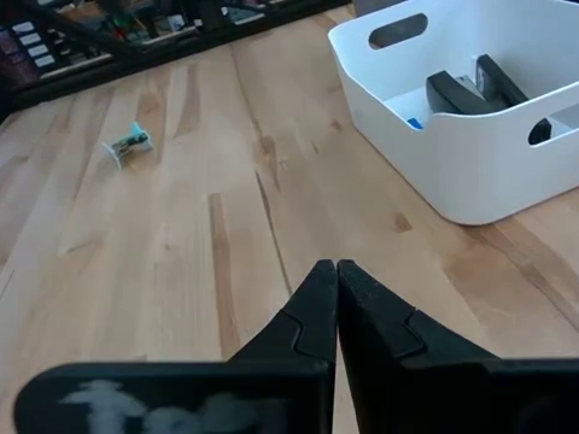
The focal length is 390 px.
Input: Need depth of pixel (91,259) from the camera. Answer in a sentence.
Output: Pixel (91,259) sits about 12.2 inches away.
Input: Compared with pixel (404,39), is the black stapler at (471,92) closer to the camera? Return a boolean.
Output: True
Input: Pixel (350,279) or pixel (94,93): which one is farther away from the camera? Answer in a sentence.
Output: Pixel (94,93) is more distant.
Input: How far back from the lens is pixel (223,352)? Answer in a sentence.
Output: It's 8.6 inches away.
Input: Does pixel (255,111) fall at a range of less than 8 inches from the camera? Return a boolean.
Output: False
Input: how far away is pixel (245,222) from the camera in this shot
Tell me briefly.
Output: Around 11.7 inches.
Input: Estimate the distance that separates pixel (91,259) and pixel (404,39). Tell me briefly.
Output: Roughly 12.9 inches in a straight line.
